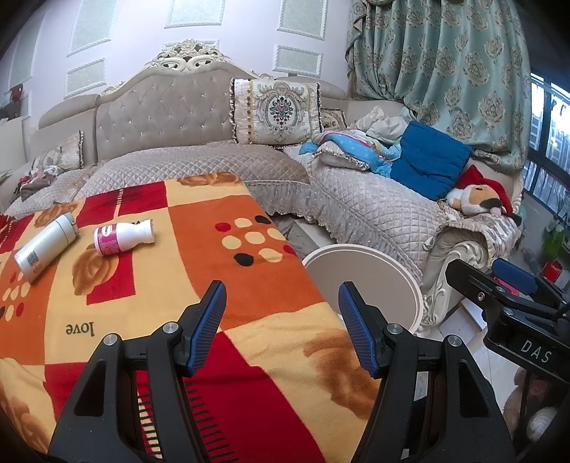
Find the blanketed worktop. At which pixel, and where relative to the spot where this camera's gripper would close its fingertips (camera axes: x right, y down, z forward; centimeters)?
(214, 249), offset (-10.7, -0.8, 20.6)

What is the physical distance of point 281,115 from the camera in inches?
55.89

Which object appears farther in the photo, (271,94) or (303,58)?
(303,58)

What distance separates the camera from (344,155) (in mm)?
1060

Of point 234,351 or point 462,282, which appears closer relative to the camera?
point 462,282

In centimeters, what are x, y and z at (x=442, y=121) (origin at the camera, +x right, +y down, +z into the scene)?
(102.2, -71.1, 98.8)

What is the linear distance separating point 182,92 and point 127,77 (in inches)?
23.44

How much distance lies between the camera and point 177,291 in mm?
258

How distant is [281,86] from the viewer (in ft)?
4.391

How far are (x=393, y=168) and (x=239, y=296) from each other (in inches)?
44.57

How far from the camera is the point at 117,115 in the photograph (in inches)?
43.17

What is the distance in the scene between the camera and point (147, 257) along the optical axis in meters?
0.303

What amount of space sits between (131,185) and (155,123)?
2.080 feet

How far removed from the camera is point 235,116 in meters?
1.371

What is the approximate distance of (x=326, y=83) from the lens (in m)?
1.690

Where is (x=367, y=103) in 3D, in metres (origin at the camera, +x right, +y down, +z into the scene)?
(0.780, -1.188, 1.646)

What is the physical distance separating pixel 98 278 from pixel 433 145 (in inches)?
55.00

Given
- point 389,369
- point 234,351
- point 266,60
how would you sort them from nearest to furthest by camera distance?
point 389,369 < point 234,351 < point 266,60
